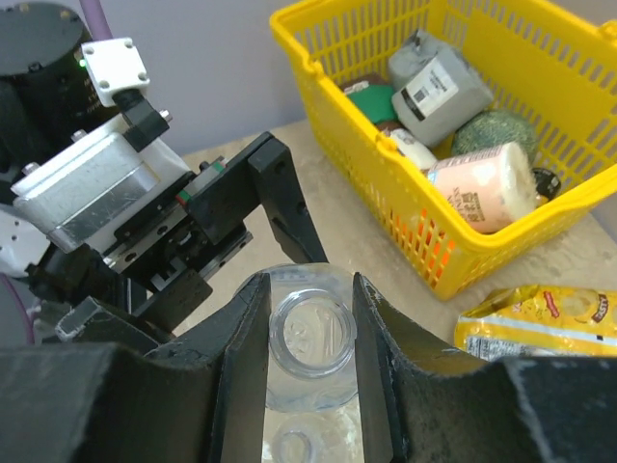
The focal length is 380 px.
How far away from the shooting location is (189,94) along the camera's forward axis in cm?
68.3

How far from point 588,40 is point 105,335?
577mm

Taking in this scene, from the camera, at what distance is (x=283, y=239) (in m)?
0.249

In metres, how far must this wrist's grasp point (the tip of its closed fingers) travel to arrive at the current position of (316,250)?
0.085

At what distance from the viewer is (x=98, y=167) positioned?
129 mm

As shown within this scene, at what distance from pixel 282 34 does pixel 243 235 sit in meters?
0.355

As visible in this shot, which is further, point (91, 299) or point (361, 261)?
point (361, 261)

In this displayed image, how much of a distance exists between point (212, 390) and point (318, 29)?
0.608 m

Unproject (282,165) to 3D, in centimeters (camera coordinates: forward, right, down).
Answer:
(20.0, -1.7, -3.8)

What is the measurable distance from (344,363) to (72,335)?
118mm

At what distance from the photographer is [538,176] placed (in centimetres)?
55.3

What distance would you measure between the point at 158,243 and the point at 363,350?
5.41 inches

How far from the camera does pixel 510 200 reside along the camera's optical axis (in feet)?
1.450

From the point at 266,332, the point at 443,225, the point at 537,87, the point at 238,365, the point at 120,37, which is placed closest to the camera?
the point at 238,365

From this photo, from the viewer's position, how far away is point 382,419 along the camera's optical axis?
8.1cm

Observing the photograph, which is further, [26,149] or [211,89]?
[211,89]

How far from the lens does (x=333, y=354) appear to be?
0.167m

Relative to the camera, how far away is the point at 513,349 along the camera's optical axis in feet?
1.514

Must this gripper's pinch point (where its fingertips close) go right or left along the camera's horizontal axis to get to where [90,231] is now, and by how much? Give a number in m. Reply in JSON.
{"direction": "left", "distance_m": 0.077}

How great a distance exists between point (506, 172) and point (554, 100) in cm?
17.4

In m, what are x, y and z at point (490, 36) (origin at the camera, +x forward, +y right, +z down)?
(0.566, 0.263, -0.303)

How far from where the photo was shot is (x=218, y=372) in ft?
0.217

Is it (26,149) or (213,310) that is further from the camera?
(213,310)

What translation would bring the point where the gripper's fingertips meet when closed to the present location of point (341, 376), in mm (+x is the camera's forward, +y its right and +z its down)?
(21, 13, 45)

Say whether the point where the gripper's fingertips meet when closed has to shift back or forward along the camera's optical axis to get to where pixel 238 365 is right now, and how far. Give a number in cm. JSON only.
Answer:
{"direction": "back", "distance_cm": 6.9}

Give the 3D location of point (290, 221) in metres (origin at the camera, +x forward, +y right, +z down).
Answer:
(0.221, -0.015, -0.009)

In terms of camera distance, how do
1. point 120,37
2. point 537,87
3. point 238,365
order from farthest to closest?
point 120,37
point 537,87
point 238,365
